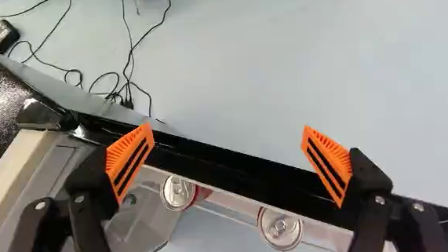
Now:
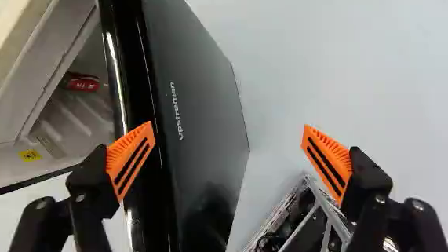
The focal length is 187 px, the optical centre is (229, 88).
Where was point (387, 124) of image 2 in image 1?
hidden
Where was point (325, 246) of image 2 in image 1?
out of view
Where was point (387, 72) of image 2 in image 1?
[371, 140]
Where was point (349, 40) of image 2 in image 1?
[325, 114]
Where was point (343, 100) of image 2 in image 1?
hidden
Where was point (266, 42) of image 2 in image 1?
[249, 125]
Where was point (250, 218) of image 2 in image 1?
out of view
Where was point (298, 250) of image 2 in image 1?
out of view
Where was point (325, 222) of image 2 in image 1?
out of view
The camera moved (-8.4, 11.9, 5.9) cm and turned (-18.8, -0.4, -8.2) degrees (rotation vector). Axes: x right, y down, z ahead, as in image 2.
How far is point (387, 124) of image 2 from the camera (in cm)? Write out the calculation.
Match in image 1: hidden, so can't triangulate
Depth by eye ≈ 84.1 cm
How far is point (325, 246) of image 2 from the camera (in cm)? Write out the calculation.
Match in image 1: out of view, so can't triangulate
Depth by eye ≈ 43.1 cm
